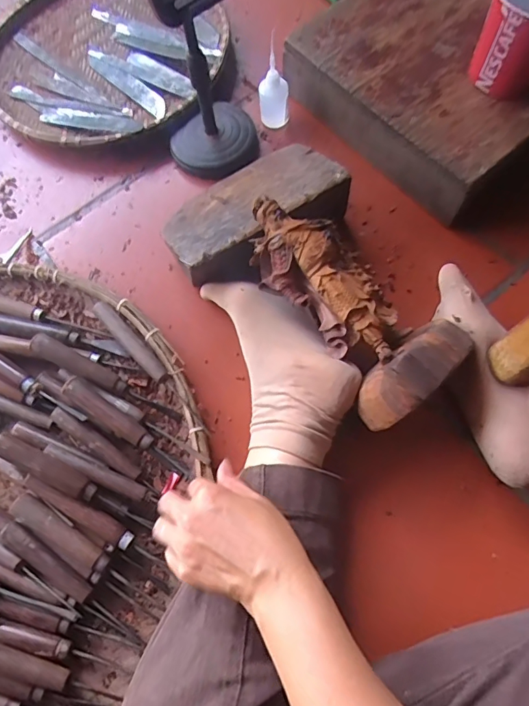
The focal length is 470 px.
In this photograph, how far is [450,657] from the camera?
13.62 inches

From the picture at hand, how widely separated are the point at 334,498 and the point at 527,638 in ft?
0.56

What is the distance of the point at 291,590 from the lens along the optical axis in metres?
0.31

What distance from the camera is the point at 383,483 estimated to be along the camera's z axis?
18.45 inches

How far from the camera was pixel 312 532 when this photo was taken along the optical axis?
0.40 metres

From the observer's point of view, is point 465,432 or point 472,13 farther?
point 472,13

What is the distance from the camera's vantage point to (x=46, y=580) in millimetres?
424

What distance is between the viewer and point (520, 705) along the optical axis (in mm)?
307

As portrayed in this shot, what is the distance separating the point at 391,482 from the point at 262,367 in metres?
0.17

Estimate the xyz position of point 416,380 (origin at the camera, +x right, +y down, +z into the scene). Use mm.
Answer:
(130, 24, 407)

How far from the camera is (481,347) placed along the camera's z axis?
0.45m

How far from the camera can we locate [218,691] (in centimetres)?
32.3

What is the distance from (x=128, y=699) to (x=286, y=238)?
39.3 centimetres

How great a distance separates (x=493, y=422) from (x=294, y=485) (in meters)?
0.19

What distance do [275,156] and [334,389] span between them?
0.31 meters

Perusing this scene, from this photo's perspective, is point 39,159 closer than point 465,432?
No

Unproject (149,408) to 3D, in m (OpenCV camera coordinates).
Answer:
(-0.120, 0.058, 0.495)

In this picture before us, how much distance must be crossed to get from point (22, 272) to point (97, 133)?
0.21 m

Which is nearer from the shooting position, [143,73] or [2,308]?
[2,308]

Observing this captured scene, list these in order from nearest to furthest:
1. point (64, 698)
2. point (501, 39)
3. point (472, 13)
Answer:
point (64, 698) < point (501, 39) < point (472, 13)

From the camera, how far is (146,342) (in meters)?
0.51

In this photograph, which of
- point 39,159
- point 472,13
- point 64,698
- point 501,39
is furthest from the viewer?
point 39,159

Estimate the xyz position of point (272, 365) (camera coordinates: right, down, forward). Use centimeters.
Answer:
(0.8, 1.2, 45.9)
